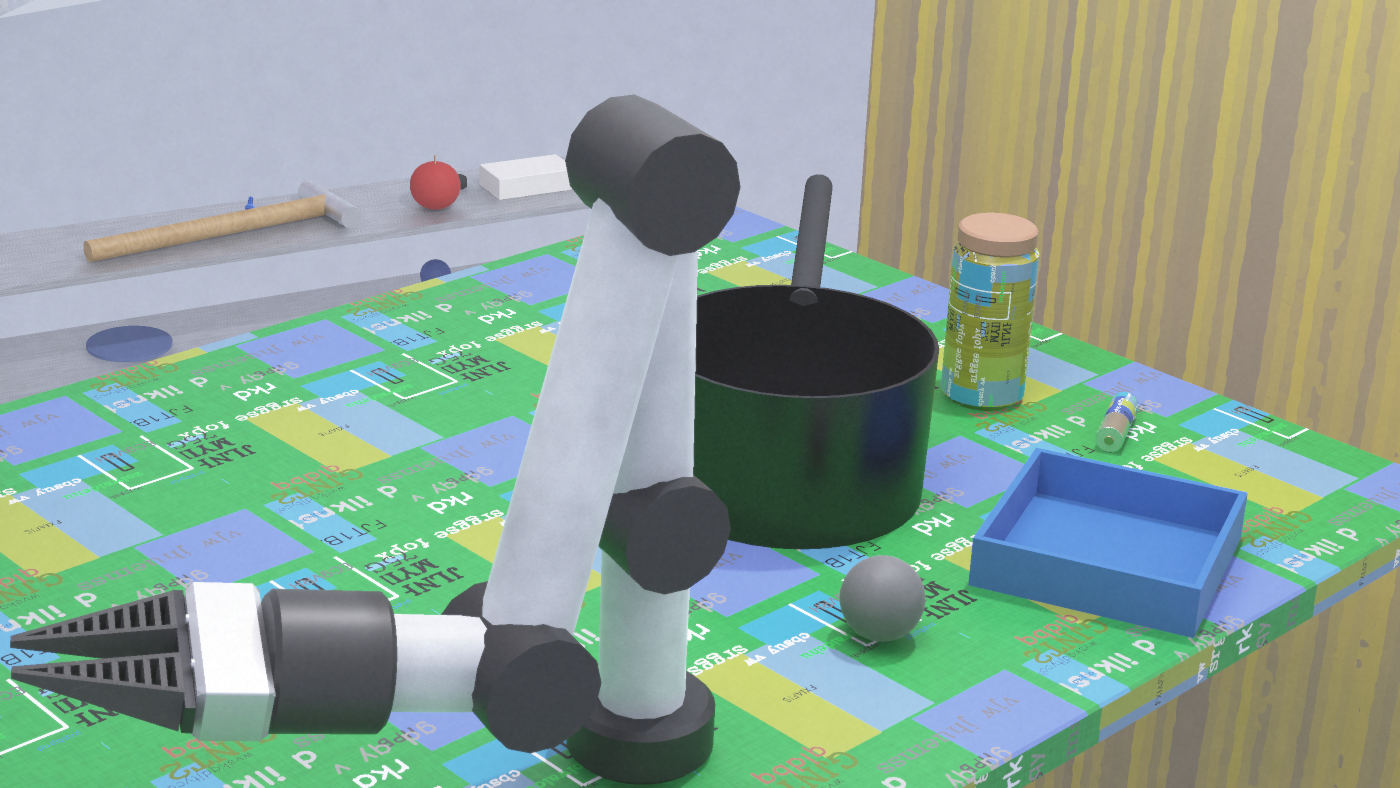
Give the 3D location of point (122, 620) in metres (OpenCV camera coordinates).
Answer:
(-0.289, 0.113, 1.172)

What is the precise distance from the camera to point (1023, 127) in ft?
7.304

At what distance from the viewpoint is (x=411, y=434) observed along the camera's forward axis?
173.3 centimetres

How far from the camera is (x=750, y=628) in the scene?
4.906 ft

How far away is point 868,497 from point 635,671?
327 mm

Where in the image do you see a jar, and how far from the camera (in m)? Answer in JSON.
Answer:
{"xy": [990, 311], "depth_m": 1.772}

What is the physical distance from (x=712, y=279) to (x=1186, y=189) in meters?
0.441

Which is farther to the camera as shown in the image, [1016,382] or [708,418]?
[1016,382]

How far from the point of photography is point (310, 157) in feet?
16.589

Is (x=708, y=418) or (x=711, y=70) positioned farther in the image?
(x=711, y=70)

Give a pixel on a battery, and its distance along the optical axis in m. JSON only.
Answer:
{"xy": [1116, 422], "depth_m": 1.754}

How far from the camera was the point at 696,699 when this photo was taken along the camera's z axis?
1350 millimetres

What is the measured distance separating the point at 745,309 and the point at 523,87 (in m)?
3.938

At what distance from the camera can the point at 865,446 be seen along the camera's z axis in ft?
5.159

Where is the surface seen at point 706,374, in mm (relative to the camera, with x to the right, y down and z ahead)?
(5, -14, 1727)

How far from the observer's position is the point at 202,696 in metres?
1.129

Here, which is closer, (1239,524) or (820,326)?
(1239,524)

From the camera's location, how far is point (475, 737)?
136.8cm

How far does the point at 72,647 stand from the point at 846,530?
0.602 meters
